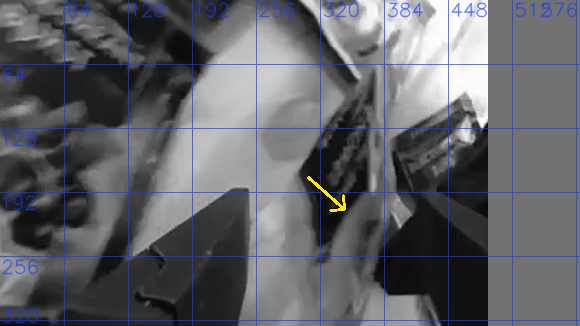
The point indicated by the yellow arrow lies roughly two centimetres from the fingertips.
